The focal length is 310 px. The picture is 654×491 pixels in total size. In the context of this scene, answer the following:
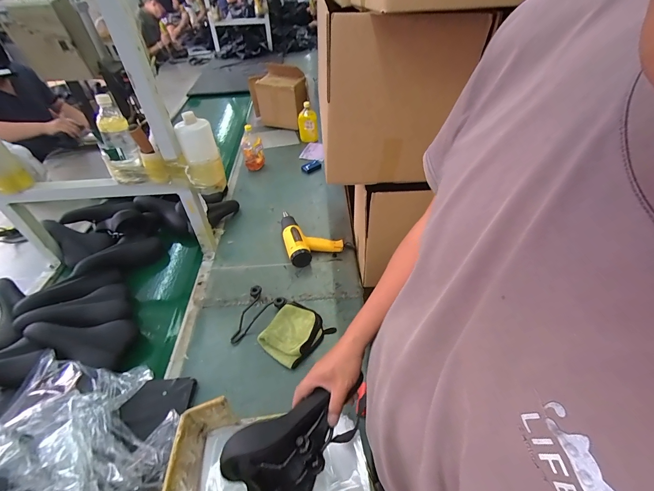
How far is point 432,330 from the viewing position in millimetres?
268

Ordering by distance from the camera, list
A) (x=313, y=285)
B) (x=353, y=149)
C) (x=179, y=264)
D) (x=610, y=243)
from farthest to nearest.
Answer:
(x=179, y=264)
(x=313, y=285)
(x=353, y=149)
(x=610, y=243)

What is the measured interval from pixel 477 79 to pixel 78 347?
1.026 metres

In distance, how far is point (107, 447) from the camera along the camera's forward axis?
573 mm

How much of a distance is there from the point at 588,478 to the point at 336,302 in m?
0.788

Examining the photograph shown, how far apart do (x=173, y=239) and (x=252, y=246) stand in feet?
1.054

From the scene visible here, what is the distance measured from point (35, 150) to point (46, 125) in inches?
7.47

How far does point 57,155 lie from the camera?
1761 mm

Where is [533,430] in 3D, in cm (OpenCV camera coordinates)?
(11.8, 10.6, 17.7)

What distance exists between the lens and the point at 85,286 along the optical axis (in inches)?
37.80

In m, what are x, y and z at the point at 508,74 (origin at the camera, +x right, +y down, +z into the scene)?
(0.145, -0.136, 0.246)

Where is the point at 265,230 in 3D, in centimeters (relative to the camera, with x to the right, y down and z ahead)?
(-23.8, -5.8, 120.1)

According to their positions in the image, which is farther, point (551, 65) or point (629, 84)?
point (551, 65)

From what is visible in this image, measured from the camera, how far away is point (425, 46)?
0.580 m

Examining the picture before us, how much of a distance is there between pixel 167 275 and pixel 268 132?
103.0 centimetres

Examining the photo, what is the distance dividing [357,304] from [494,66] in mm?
747

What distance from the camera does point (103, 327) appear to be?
82.6 cm

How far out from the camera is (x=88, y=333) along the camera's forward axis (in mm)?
811

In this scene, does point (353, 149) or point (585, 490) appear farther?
point (353, 149)

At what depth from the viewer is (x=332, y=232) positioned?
114.2cm

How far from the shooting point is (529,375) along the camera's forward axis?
0.584ft

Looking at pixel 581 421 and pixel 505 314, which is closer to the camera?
pixel 581 421

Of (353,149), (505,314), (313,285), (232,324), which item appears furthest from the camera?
(313,285)
